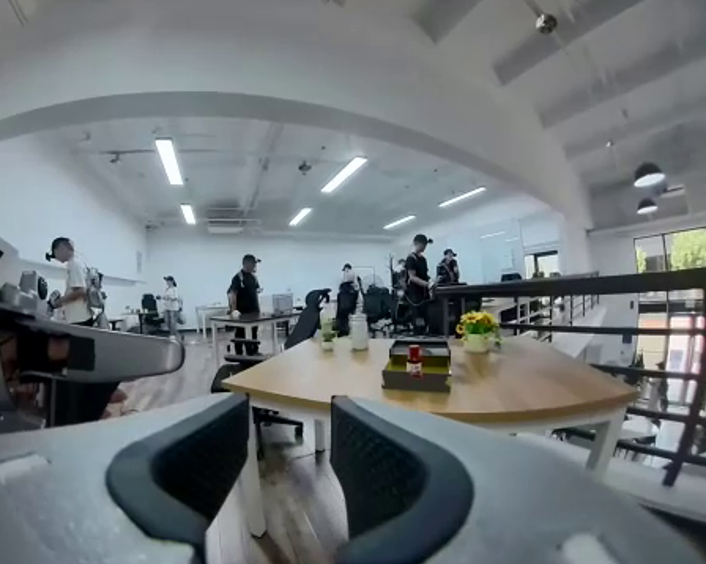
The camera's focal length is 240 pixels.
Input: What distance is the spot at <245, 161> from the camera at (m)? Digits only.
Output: 3.645
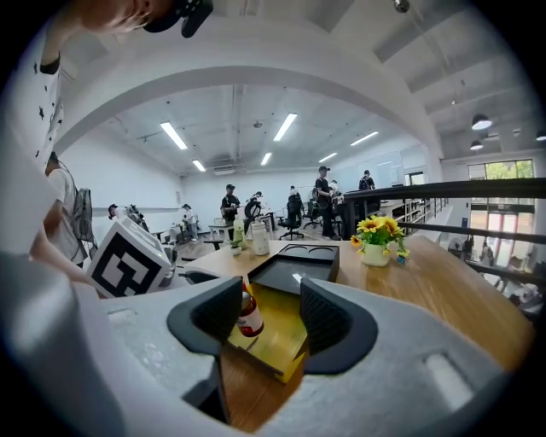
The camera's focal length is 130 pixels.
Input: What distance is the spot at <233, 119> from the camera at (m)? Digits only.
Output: 2.898
